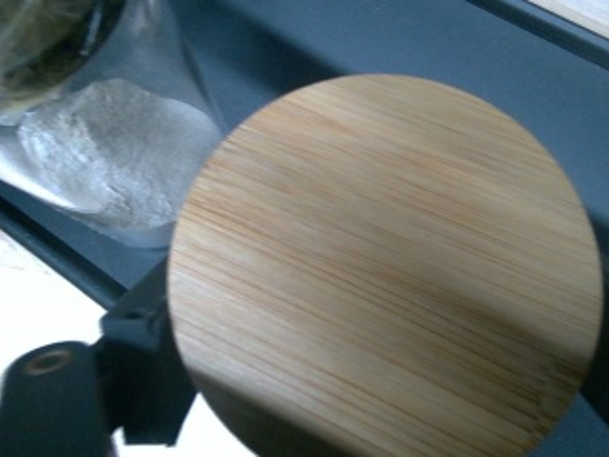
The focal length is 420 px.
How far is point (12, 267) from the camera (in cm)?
16.8
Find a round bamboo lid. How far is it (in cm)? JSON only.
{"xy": [383, 267], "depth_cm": 5.6}
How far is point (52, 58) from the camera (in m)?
0.07
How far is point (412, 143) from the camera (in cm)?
6.1
